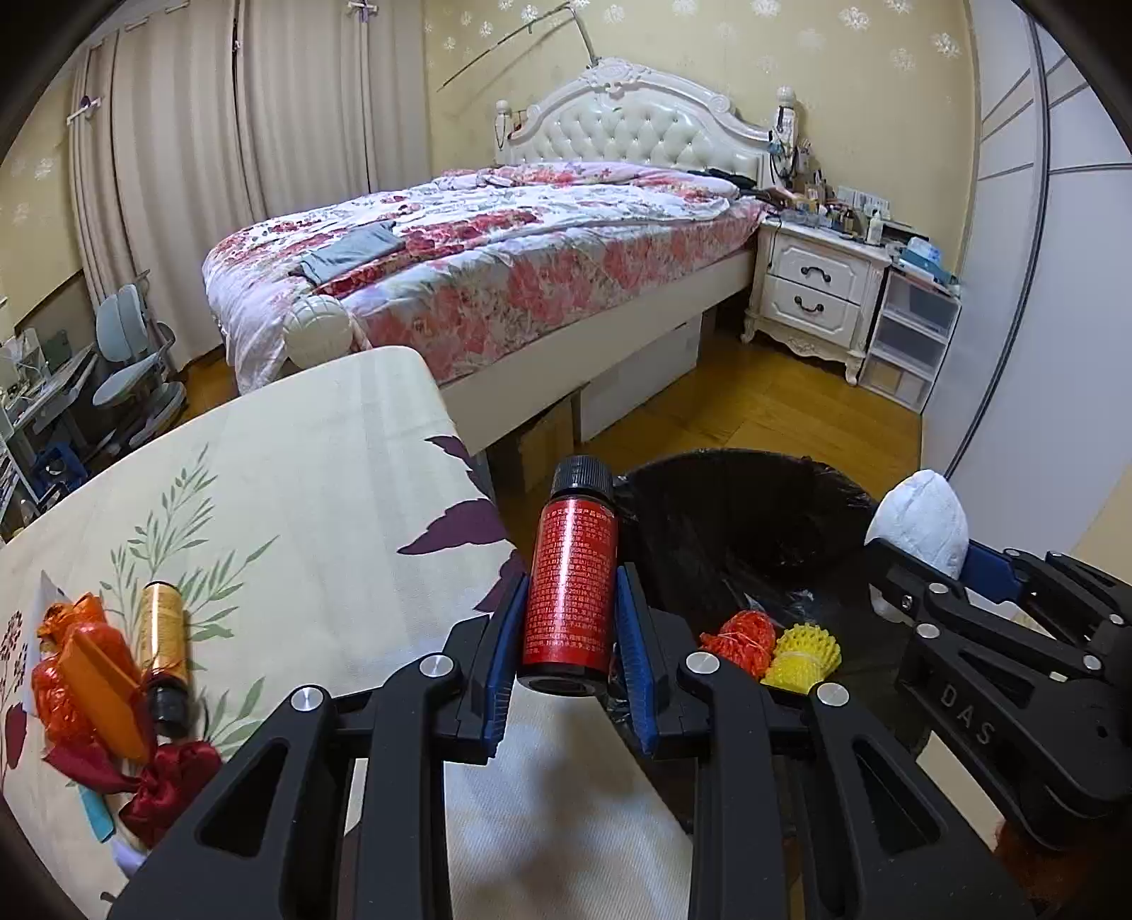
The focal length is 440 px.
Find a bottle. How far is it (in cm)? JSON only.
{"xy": [567, 630], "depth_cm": 9.6}
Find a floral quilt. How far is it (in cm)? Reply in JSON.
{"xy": [513, 253], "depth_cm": 66.5}
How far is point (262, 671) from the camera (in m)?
0.127
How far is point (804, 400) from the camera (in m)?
1.378
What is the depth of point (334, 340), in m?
0.453
